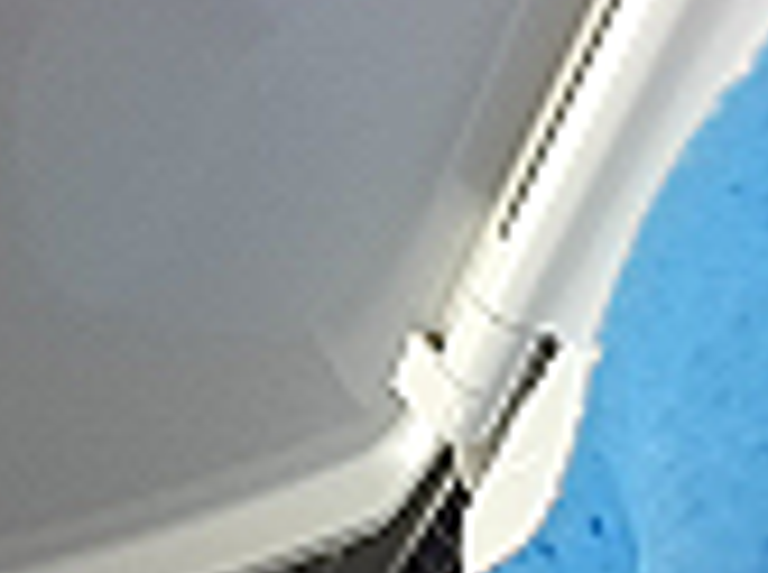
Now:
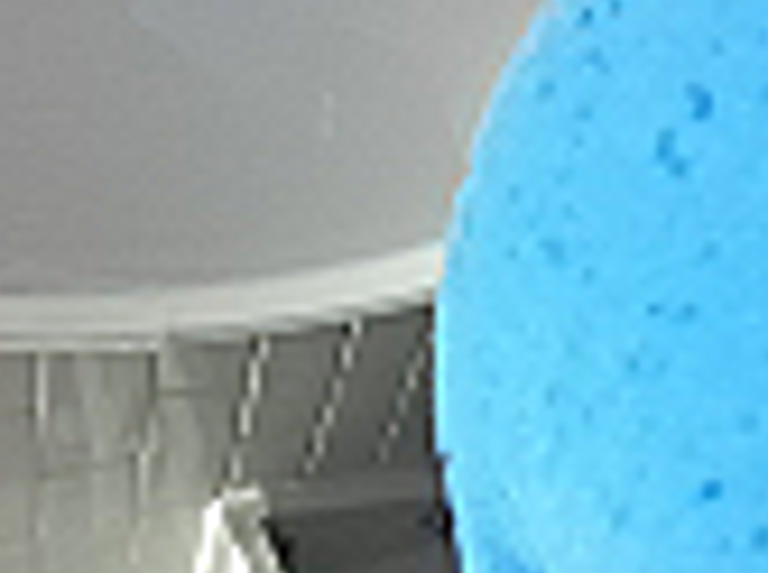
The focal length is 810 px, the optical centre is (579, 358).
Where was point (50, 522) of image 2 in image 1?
out of view
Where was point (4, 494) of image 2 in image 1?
out of view
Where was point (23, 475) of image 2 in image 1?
out of view
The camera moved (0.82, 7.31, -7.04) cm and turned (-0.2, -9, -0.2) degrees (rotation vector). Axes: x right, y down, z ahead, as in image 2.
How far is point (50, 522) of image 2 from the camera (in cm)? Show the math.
Match in image 1: out of view, so can't triangulate
Depth ≈ 72.1 cm
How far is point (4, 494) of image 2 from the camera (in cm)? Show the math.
Match in image 1: out of view, so can't triangulate
Depth ≈ 67.1 cm
